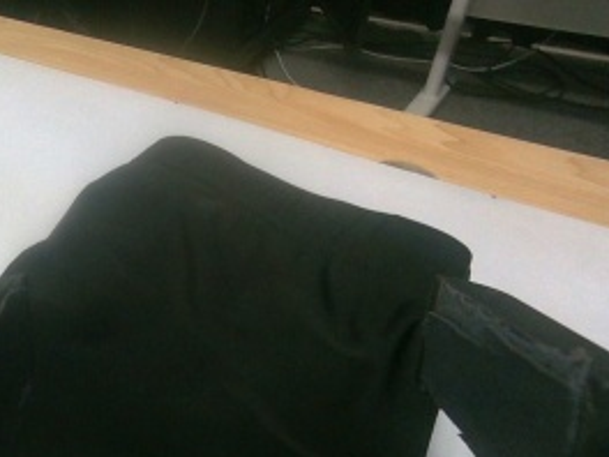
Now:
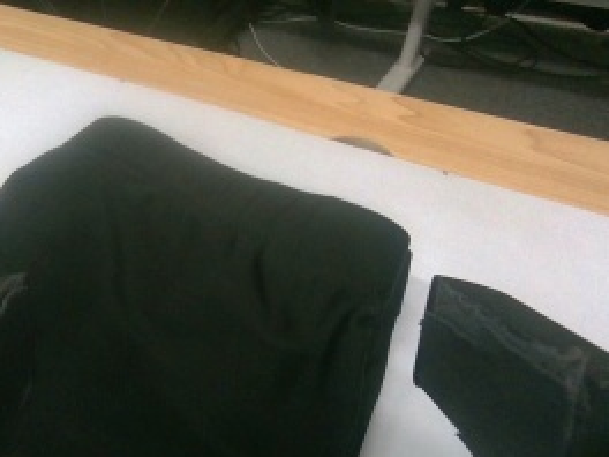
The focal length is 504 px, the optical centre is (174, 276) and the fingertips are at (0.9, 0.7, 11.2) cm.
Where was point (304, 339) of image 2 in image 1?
[371, 347]
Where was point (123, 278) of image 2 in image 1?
[194, 287]
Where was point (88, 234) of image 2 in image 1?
[160, 245]
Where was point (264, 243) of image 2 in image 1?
[330, 256]
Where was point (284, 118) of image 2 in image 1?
[331, 142]
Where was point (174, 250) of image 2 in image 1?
[242, 262]
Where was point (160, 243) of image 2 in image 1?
[228, 255]
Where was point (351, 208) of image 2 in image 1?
[416, 226]
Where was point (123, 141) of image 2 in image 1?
[191, 158]
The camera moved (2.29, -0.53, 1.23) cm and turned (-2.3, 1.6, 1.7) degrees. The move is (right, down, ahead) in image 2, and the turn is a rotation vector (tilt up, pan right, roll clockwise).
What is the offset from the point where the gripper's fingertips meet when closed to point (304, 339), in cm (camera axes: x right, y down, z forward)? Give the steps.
In image 1: (371, 347)
Lens distortion: small
Without the rotation = (371, 347) rotated by (2.3, -1.6, -1.7) degrees = (356, 320)
Shift in x = 356 - 304 = 52 px
Pixels from centre = 356 - 174 = 182 px
Depth = (focal length · move right - pixels from centre · move ahead) / shift = (504 · 2.29 - 182 · 1.23) / 52 = (1154.16 - 223.86) / 52 = 930.3 / 52 = 17.9 cm
Right of the camera = (x - centre x) · depth / focal length = (304 - 174) · 17.9 / 504 = 4.6 cm
Down from the camera = (y - centre y) · depth / focal length = (339 - 276) · 17.9 / 504 = 2.2 cm
Offset = (right, down, depth) - fingertips = (4.6, 2.2, 17.9) - (0.9, 0.7, 11.2) = (3.7, 1.5, 6.7) cm
Is that point where the fingertips would close? no
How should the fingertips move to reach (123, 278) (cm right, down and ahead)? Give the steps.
In image 1: (194, 287)
Lens distortion: small
Without the rotation = (194, 287) rotated by (2.3, -1.6, -1.7) degrees = (180, 266)
Shift in x = 180 - 123 = 57 px
Pixels from centre = 180 - 174 = 6 px
Depth = (focal length · move right - pixels from centre · move ahead) / shift = (504 · 2.29 - 6 · 1.23) / 57 = (1154.16 - 7.38) / 57 = 1146.78 / 57 = 20.1 cm
Right of the camera = (x - centre x) · depth / focal length = (123 - 174) · 20.1 / 504 = -2.0 cm
Down from the camera = (y - centre y) · depth / focal length = (278 - 276) · 20.1 / 504 = 0.1 cm
Offset = (right, down, depth) - fingertips = (-2.0, 0.1, 20.1) - (0.9, 0.7, 11.2) = (-2.9, -0.6, 8.9) cm
Is that point where the fingertips would close? no
